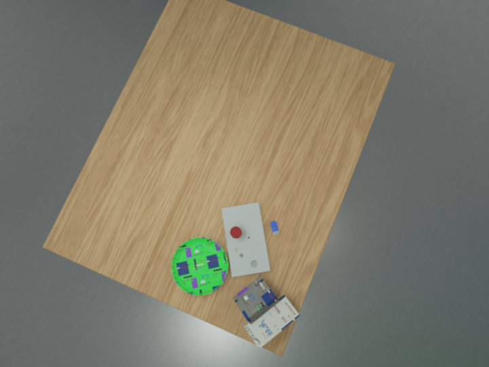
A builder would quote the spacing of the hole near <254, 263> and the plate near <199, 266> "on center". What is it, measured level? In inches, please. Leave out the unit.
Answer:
5
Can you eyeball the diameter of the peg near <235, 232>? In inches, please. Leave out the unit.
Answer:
1
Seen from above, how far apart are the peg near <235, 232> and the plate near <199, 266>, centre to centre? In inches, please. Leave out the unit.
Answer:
5
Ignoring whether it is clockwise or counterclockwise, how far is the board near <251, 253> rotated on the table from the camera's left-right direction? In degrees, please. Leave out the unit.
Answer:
81
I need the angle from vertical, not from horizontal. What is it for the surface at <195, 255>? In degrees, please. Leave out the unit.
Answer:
90
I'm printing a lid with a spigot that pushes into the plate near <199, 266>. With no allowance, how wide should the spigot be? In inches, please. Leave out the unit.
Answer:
5
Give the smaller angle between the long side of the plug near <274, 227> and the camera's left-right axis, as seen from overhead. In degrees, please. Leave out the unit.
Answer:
76
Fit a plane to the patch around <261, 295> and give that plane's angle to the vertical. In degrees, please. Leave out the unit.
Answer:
51
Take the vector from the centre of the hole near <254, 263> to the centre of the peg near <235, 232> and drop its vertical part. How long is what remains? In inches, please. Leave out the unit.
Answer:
4
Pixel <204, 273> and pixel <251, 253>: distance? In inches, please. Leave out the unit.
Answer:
5
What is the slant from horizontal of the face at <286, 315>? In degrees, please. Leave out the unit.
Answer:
0
